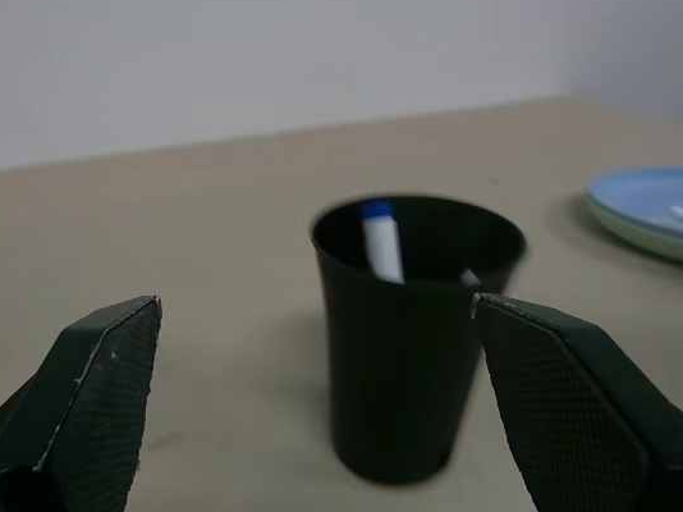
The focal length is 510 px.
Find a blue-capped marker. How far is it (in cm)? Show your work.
Pixel: (381, 238)
Edge pixels: (365, 244), (399, 240)
Size in pixels = sqrt((399 - 365)**2 + (244 - 240)**2) = 34 px
Actual size ~ 1.5 cm
Depth = focal length * actual size / size in pixels = 510 * 1.5 / 34 = 22.5 cm
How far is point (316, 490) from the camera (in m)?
0.221
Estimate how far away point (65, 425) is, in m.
0.061
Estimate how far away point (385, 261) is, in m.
0.213
